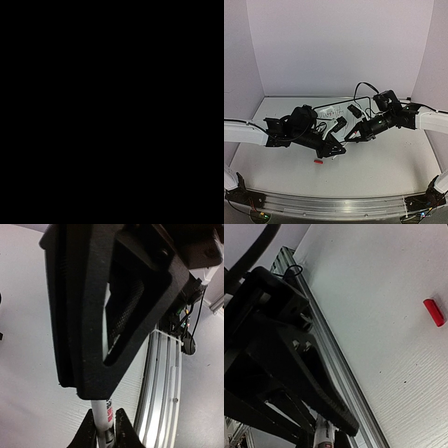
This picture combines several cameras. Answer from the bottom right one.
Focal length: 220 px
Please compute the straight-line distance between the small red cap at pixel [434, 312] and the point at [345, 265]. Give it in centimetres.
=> 23.5 cm
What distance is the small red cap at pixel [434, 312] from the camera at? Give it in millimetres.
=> 273 mm
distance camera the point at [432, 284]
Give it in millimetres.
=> 289 mm
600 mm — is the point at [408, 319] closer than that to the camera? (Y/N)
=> Y
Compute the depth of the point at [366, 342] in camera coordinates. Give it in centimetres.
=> 37.5 cm
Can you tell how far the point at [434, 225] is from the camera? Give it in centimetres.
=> 28.9 cm
